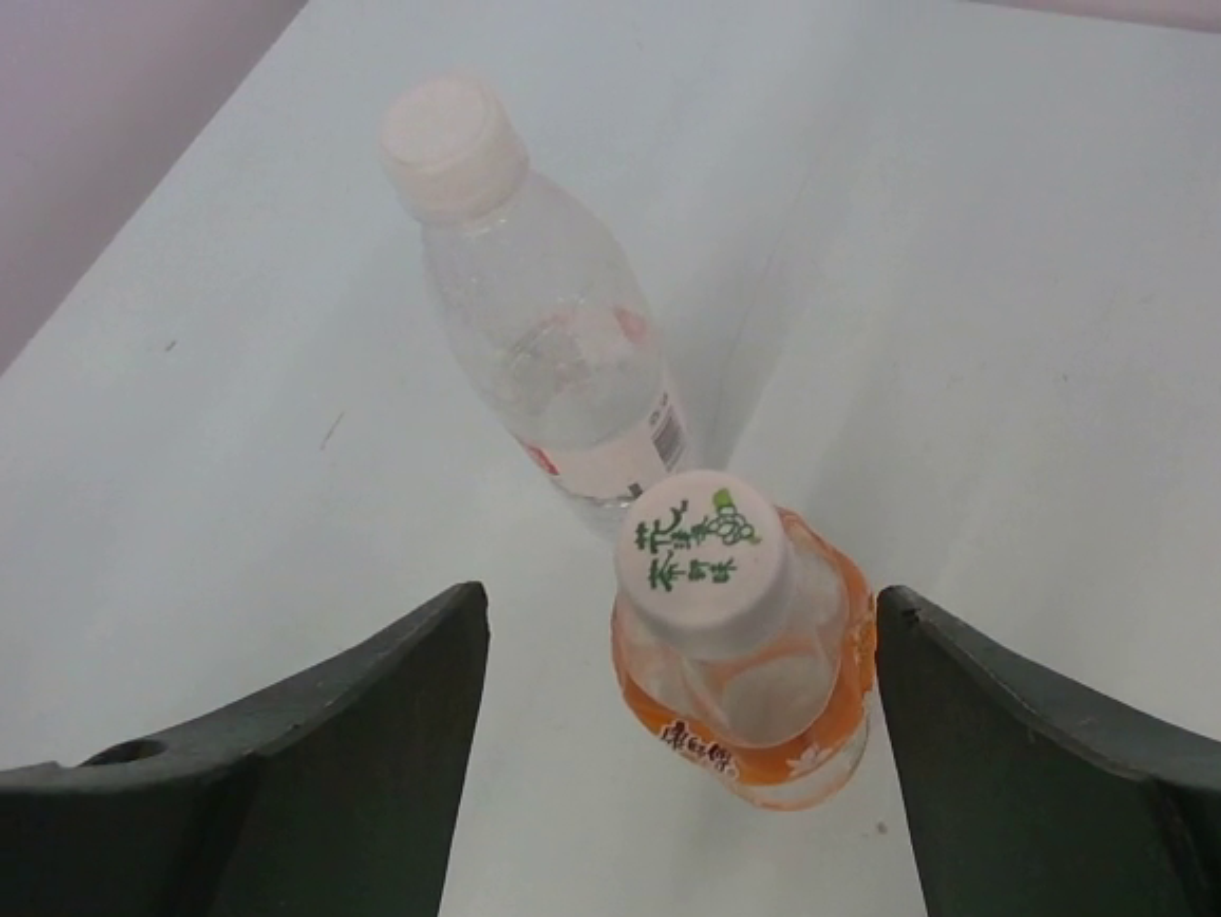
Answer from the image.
In this photo, which way should my eyes move to go from the white cap located at (x=453, y=153) to the bottle located at (x=744, y=613), right or left?
Answer:
right
Which direction, left or right in the image, do you nudge the bottle located at (x=744, y=613) to move it farther from the white cap located at (x=453, y=153)?
Answer:
right
